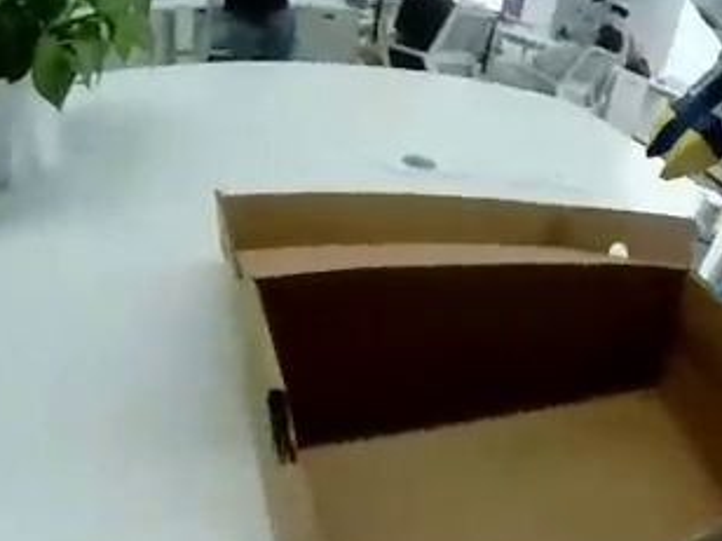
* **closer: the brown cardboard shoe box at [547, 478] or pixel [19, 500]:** pixel [19, 500]
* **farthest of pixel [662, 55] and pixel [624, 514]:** pixel [662, 55]
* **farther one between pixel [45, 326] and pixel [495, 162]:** pixel [495, 162]
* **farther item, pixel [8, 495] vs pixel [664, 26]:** pixel [664, 26]
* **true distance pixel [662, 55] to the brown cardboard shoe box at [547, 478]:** 5.516 m
